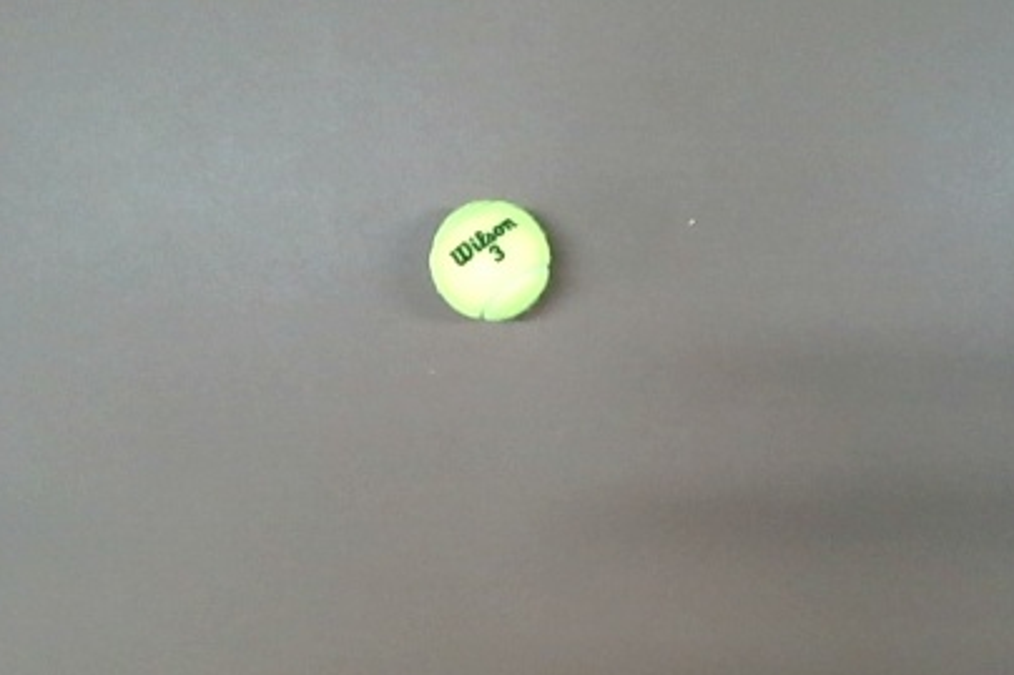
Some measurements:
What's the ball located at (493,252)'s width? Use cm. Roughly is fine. Around 7 cm
